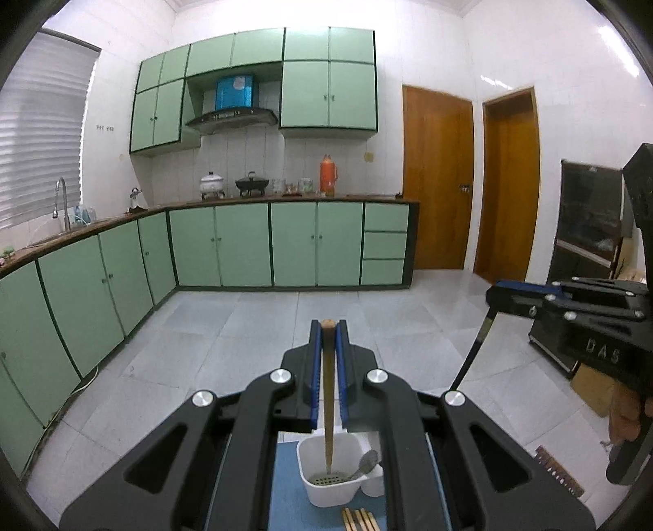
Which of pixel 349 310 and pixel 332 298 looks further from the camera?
pixel 332 298

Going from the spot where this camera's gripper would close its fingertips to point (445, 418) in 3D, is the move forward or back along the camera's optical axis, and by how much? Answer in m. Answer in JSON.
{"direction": "back", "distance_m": 0.072}

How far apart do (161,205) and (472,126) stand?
11.769 feet

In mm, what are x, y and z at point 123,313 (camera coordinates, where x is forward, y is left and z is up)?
(1209, 1334, -296)

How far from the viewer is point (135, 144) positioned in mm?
1655

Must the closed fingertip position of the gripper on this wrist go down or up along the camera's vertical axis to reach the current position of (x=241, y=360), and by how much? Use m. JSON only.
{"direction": "down", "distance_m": 0.466}

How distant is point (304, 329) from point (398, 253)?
1.02 m

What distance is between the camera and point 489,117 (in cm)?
200.3

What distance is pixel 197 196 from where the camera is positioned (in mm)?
2293

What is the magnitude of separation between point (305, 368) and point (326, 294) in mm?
2001

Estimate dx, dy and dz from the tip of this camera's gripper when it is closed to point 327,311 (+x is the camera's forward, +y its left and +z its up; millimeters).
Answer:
(1678, 7, -280)

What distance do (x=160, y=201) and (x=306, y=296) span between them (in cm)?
194.7

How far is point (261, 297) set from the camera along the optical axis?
2011mm

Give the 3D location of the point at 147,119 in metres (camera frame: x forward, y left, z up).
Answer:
(1.587, 1.703, 1.403)

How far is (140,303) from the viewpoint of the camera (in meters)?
1.42

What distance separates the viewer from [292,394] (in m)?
0.07

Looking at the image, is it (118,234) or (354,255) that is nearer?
(118,234)

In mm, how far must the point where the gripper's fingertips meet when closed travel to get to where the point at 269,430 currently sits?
76

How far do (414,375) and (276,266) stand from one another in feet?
4.46

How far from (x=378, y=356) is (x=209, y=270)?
1.56 metres

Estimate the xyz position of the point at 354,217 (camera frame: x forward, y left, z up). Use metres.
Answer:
(1.928, -0.205, 0.400)

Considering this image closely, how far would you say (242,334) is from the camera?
148.0 centimetres

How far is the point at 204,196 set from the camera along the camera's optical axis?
201.9 centimetres

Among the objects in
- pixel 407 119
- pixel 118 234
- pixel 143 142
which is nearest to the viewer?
pixel 118 234

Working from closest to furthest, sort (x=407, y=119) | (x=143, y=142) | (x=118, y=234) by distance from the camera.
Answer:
1. (x=118, y=234)
2. (x=143, y=142)
3. (x=407, y=119)

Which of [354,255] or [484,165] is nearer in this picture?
[354,255]

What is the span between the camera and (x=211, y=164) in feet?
7.23
